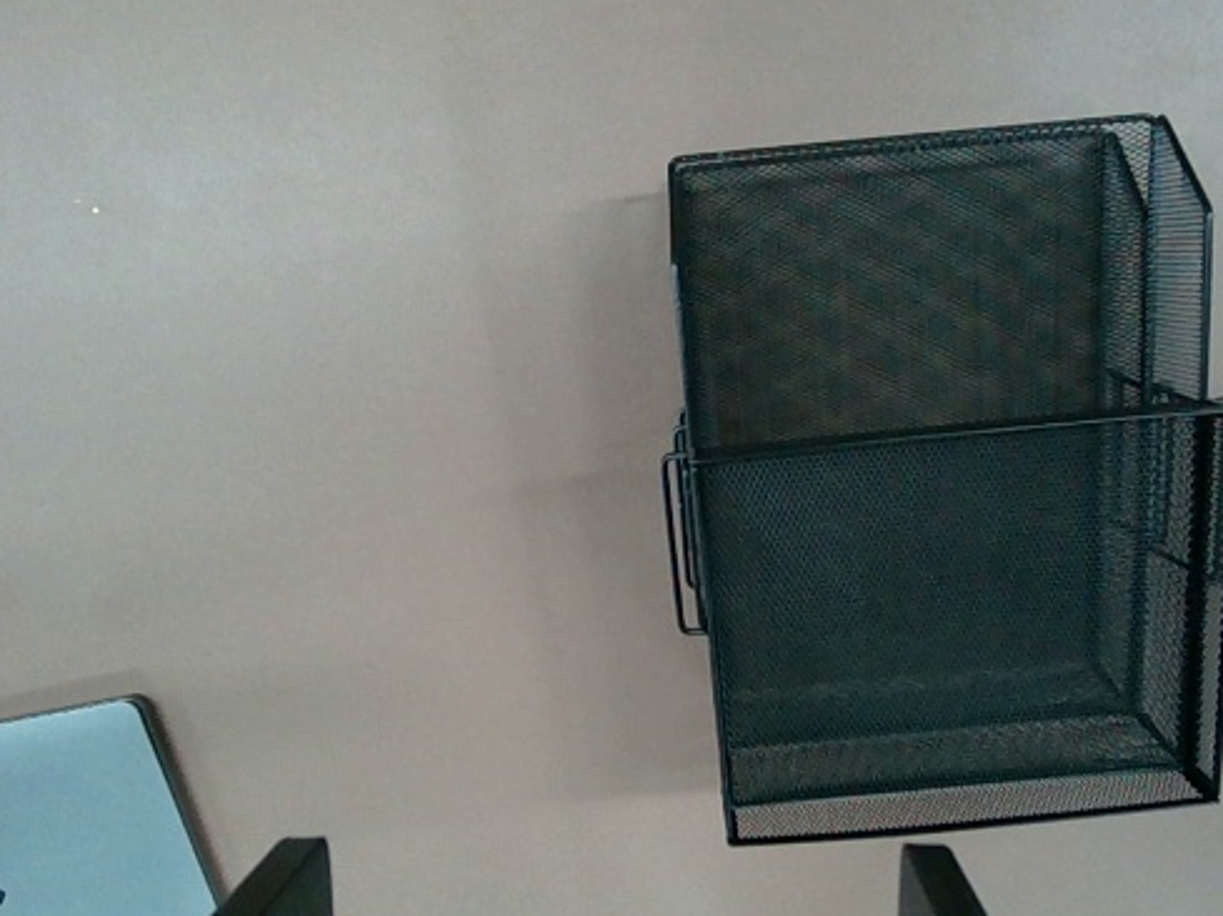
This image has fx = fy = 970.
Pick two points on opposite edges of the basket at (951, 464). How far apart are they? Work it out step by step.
True span ≈ 36.7 cm
Opposite edges: (923, 137), (985, 822)
Apparent span = √((985 - 923)² + (822 - 137)²) = 688 px
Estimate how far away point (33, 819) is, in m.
0.640
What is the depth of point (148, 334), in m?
0.565
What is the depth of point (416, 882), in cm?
66.4
